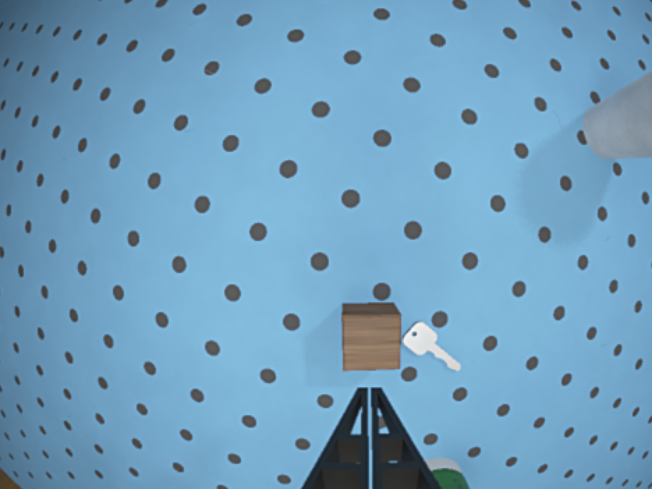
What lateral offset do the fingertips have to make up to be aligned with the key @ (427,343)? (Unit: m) Roughly 0.042 m to the right for the key @ (427,343).
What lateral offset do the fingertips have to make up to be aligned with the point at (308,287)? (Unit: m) Roughly 0.041 m to the left for the point at (308,287).
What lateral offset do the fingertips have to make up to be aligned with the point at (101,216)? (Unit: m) Roughly 0.218 m to the left for the point at (101,216).
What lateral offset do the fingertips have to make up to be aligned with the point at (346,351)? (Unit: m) Roughly 0.014 m to the left for the point at (346,351).
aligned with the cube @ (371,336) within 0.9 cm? Nope
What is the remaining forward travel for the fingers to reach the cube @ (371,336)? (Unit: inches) 3.2 in.
